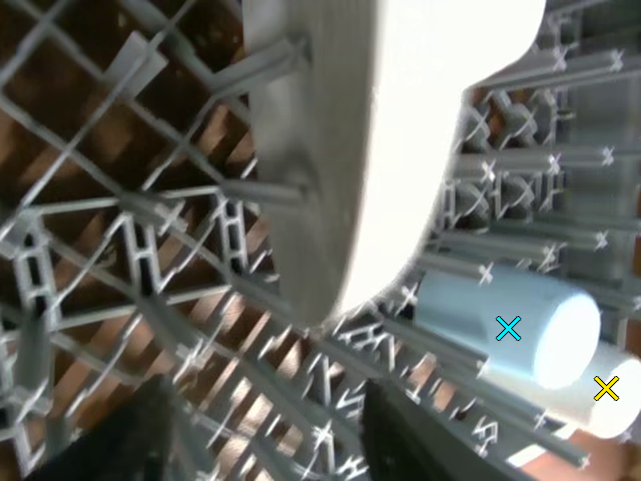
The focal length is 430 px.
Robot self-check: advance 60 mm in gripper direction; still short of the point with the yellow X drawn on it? Yes
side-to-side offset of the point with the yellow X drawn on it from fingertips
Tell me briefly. Best guess: 209 mm to the right.
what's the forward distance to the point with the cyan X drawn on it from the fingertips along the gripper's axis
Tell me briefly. Roughly 126 mm ahead of the tips.
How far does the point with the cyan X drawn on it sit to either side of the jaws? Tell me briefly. 132 mm to the right, approximately.
